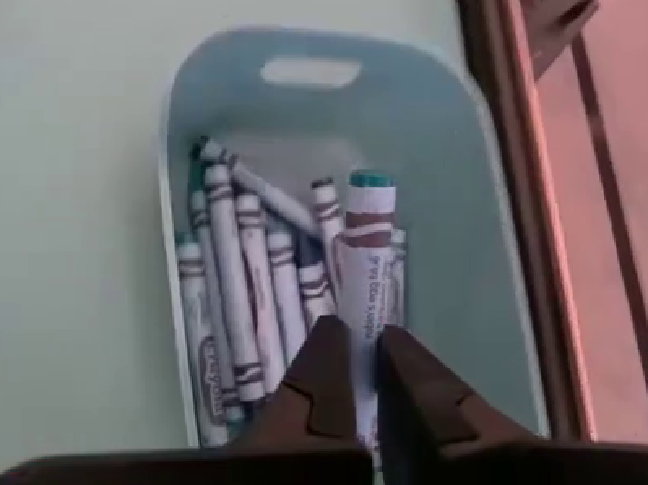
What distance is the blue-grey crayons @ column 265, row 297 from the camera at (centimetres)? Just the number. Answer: 17.6
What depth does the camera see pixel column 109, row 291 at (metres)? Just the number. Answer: 0.171
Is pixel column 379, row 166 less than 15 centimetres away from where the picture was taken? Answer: No.
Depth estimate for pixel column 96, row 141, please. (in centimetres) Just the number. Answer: 17.8
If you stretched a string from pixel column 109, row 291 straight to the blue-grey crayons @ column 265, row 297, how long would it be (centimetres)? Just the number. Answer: 5.1
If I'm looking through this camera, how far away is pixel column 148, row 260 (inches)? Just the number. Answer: 7.0
